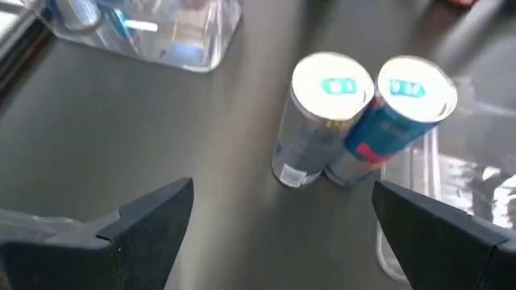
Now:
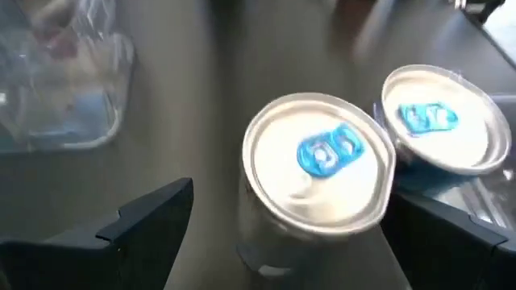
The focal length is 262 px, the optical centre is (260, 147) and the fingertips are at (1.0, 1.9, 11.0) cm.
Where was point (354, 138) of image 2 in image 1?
[354, 83]
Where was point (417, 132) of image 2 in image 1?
[393, 93]
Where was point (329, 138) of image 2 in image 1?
[341, 79]
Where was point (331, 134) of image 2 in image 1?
[343, 78]
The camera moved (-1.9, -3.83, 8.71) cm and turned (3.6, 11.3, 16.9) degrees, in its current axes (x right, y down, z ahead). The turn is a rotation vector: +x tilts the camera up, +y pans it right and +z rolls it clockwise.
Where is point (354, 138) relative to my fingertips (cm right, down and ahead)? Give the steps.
Same point in image 1: (354, 83)
Lens distortion: small
Corrected for the turn = (354, 83) rotated by (-3.6, -11.3, -16.9) degrees = (280, 87)
Shift in x = 280 - 354 = -74 px
Pixels from centre = 280 - 260 = 20 px
Depth = (focal length × move right - pixels from centre × move ahead) / shift = (262 × (-1.9) - 20 × 8.71) / (-74) = (-497.8 - 174.2) / (-74) = -672 / (-74) = 9.1 cm
Right of the camera = (x - centre x) × depth / focal length = (354 - 260) × 9.1 / 262 = 3.3 cm
Down from the camera = (y - centre y) × depth / focal length = (138 - 147) × 9.1 / 262 = -0.3 cm
From the fingertips = (right, down, depth) - fingertips = (3.3, -0.3, 9.1) - (1.0, 1.9, 11.0) = (2.3, -2.2, -1.9) cm
Between the fingers? no
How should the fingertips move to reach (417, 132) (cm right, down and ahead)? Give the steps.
Same point in image 1: (393, 93)
Lens distortion: small
Corrected for the turn = (393, 93) rotated by (-3.6, -11.3, -16.9) degrees = (316, 87)
Shift in x = 316 - 417 = -101 px
Pixels from centre = 316 - 260 = 56 px
Depth = (focal length × move right - pixels from centre × move ahead) / shift = (262 × (-1.9) - 56 × 8.71) / (-101) = (-497.8 - 487.76) / (-101) = -985.56 / (-101) = 9.8 cm
Right of the camera = (x - centre x) × depth / focal length = (417 - 260) × 9.8 / 262 = 5.9 cm
Down from the camera = (y - centre y) × depth / focal length = (132 - 147) × 9.8 / 262 = -0.6 cm
From the fingertips = (right, down, depth) - fingertips = (5.9, -0.6, 9.8) - (1.0, 1.9, 11.0) = (4.9, -2.5, -1.2) cm
Between the fingers? no
